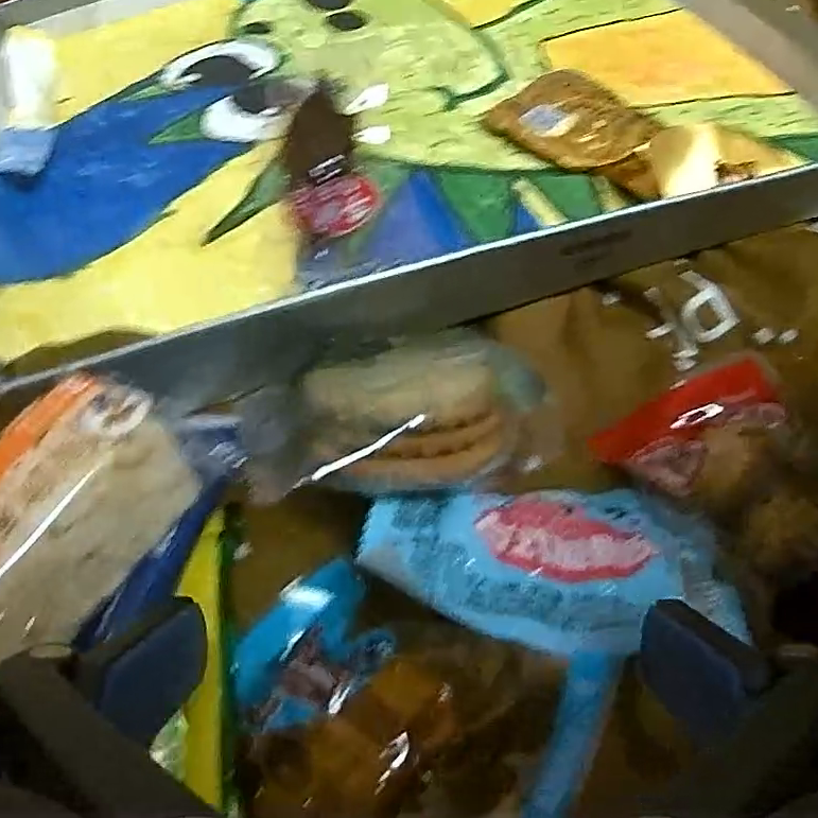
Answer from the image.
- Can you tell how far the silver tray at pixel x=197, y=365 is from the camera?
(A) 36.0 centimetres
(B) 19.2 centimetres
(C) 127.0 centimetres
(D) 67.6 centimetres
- (B)
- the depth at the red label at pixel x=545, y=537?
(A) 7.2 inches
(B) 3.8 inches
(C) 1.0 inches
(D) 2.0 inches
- (A)
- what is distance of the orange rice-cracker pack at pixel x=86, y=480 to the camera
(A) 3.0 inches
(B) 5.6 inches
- (B)
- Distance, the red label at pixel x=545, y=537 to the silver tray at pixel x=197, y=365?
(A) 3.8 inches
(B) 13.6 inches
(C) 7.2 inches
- (A)
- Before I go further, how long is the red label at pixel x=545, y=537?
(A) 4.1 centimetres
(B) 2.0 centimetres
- (A)
